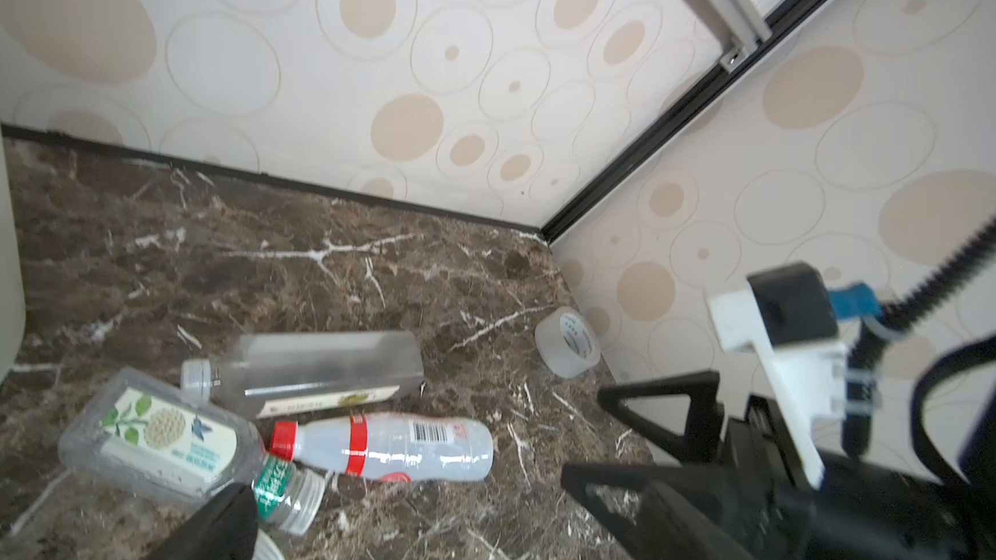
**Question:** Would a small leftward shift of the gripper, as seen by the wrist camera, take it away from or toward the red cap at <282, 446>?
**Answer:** toward

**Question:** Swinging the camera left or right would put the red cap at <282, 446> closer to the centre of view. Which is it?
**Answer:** left

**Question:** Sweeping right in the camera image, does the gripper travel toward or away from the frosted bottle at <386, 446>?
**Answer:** away from

